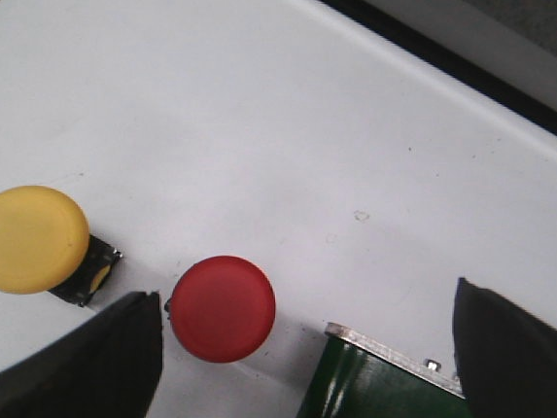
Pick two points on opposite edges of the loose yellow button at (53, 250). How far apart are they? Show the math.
Actual size ~ 3.5 cm
Opposite edges: (46, 291), (64, 193)
Size in pixels = sqrt((64 - 46)**2 + (291 - 193)**2) = 100 px
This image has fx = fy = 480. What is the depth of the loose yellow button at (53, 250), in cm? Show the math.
Distance from the camera = focal length * actual size / size in pixels = 480 * 3.5 / 100 = 16.8 cm
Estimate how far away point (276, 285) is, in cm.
25.5
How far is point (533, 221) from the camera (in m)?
0.301
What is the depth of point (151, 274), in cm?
24.3
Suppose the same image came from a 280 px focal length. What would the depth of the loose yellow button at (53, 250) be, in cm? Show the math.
Distance from the camera = focal length * actual size / size in pixels = 280 * 3.5 / 100 = 9.8 cm
